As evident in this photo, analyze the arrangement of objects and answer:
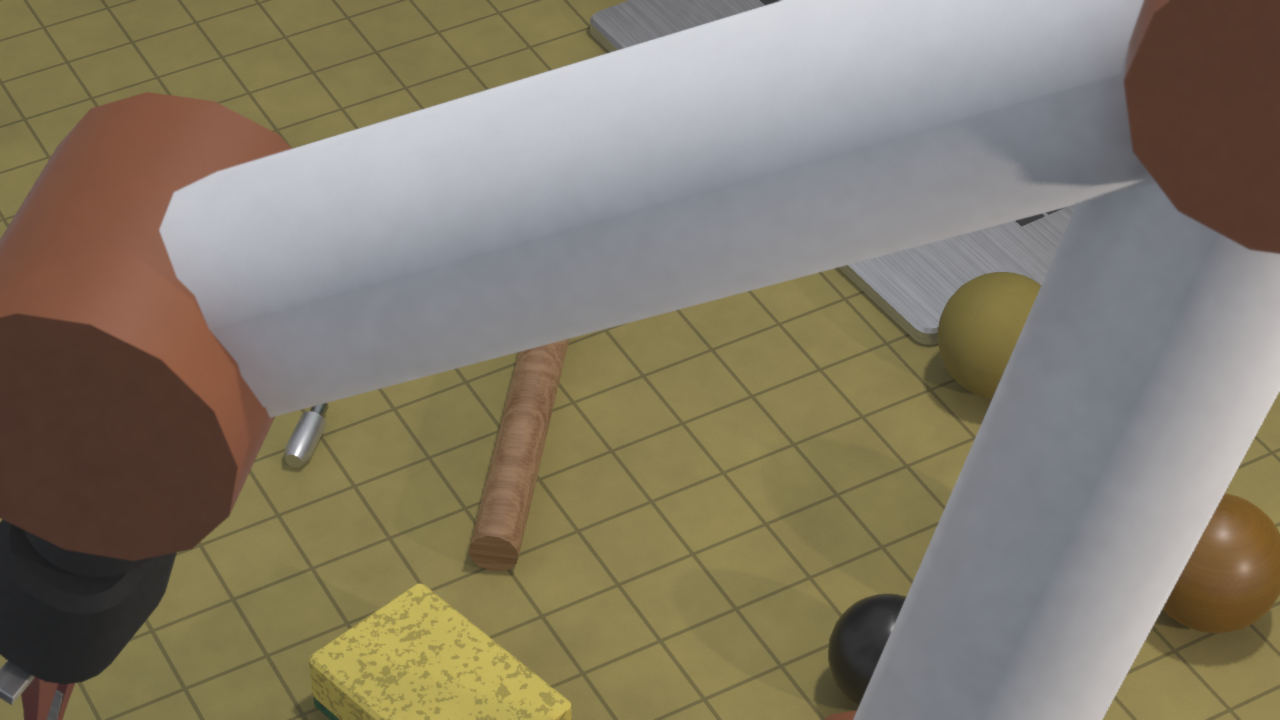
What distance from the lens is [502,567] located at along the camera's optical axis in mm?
1335

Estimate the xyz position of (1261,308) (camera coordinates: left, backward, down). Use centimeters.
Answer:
(-17.9, -78.0, -1.5)

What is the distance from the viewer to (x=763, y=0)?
1678mm

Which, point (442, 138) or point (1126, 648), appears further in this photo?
point (1126, 648)

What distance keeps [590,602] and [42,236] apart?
0.53 meters

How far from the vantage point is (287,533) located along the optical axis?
4.461ft

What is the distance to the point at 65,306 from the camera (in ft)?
2.65

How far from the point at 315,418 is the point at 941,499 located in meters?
0.32

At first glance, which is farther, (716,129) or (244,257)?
(244,257)

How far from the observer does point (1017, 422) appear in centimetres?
85.2

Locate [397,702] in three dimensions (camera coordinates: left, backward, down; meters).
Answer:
(0.110, -1.232, 0.156)

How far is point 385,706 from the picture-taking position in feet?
4.04

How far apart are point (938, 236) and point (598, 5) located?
3.081 feet

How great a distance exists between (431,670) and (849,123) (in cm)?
55.5

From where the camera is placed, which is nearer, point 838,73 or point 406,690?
point 838,73

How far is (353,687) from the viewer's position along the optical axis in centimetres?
123.9

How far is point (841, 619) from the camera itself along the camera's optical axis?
1.25 metres
